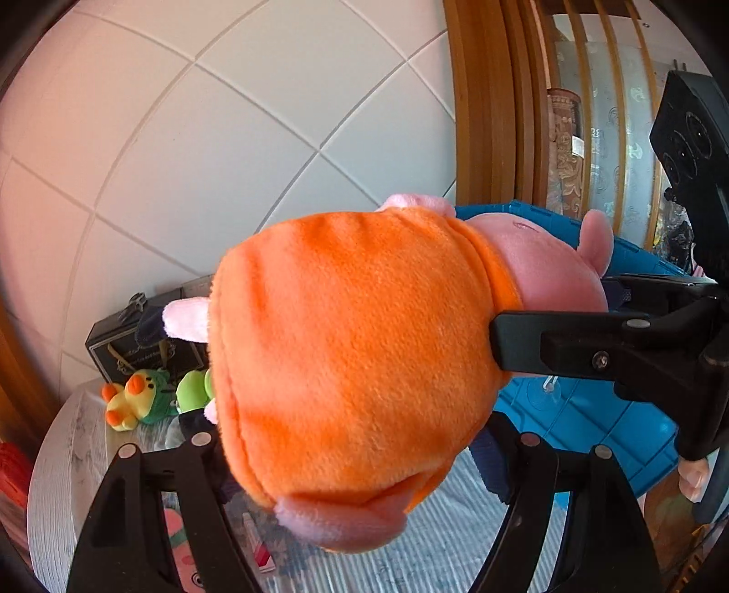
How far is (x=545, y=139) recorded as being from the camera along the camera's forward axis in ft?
2.492

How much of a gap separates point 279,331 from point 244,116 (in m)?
0.696

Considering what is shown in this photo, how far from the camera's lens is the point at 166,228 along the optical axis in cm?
52.6

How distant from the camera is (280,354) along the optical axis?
6.3 centimetres

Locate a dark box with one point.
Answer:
(136, 337)

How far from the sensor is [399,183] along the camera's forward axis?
2.365ft

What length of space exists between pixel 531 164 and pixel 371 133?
602 mm

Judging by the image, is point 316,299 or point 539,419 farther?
point 539,419

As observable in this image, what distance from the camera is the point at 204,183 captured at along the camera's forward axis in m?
0.543

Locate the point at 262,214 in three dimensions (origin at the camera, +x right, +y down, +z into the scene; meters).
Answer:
(-0.249, -0.229, 0.635)

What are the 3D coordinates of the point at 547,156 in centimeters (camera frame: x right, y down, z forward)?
(72.6, -59.3, 80.7)

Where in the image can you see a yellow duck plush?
[125,401]

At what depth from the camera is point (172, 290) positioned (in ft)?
1.930

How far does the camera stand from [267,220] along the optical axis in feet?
2.121

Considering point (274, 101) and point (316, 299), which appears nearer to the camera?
point (316, 299)

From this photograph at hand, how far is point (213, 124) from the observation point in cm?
49.6

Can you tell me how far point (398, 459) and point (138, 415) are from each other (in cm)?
58.5

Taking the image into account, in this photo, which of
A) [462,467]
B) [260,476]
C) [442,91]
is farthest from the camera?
[442,91]

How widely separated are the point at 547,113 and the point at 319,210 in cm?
98.1

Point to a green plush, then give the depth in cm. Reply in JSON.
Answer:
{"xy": [193, 387], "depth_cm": 36.7}
